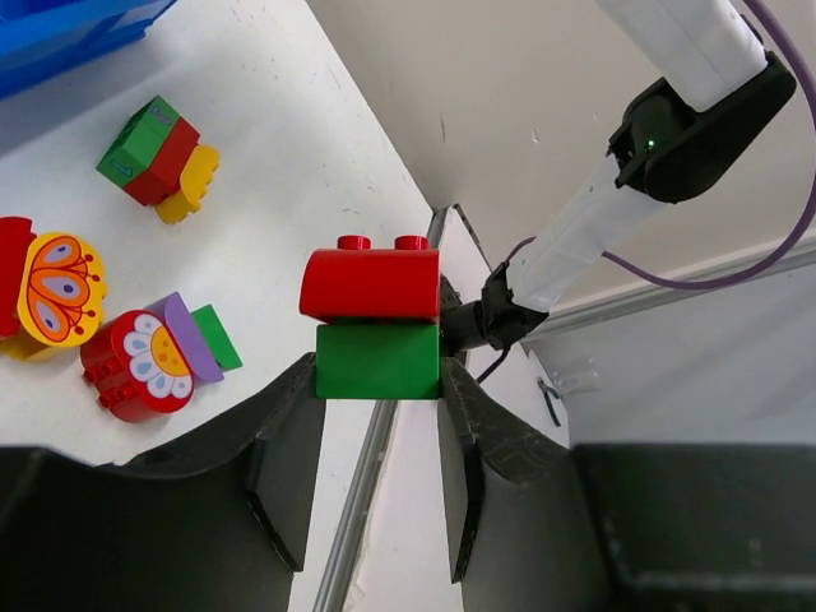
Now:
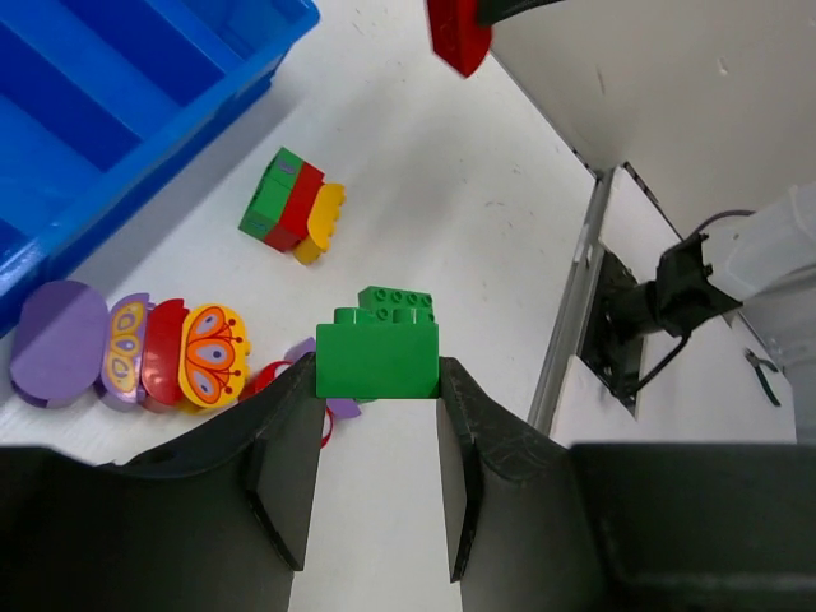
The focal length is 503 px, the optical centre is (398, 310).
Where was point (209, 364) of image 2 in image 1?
[58, 297]
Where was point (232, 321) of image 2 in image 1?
[89, 257]
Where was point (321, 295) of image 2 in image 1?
[184, 259]
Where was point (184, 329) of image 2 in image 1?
[29, 253]
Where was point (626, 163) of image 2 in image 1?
[457, 205]
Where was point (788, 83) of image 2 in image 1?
[578, 160]
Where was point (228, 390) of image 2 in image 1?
[79, 331]
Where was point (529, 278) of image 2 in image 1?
hidden
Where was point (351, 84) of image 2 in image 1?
[226, 63]
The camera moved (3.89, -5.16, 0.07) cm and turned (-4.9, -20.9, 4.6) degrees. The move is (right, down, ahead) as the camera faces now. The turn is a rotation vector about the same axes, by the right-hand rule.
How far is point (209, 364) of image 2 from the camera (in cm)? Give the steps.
Same point in image 1: (58, 297)
Lens distortion: small
Without the rotation = (58, 297) rotated by (4.9, 20.9, -4.6) degrees = (278, 275)
Parallax in y = 275 − 364 = -89 px
Pixels from centre = 275 − 310 = -35 px
Depth = (focal length × move down − pixels from centre × move ahead) / parallax = (503 × (-5.16) − (-35) × 0.07) / (-89) = (-2595.48 − (-2.45)) / (-89) = -2593.03 / (-89) = 29.1 cm
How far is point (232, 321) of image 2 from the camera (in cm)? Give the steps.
Same point in image 1: (89, 257)
Lens distortion: small
Without the rotation = (89, 257) rotated by (4.9, 20.9, -4.6) degrees = (297, 238)
Parallax in y = 238 − 321 = -83 px
Pixels from centre = 238 − 310 = -72 px
Depth = (focal length × move down − pixels from centre × move ahead) / parallax = (503 × (-5.16) − (-72) × 0.07) / (-83) = (-2595.48 − (-5.04)) / (-83) = -2590.44 / (-83) = 31.2 cm
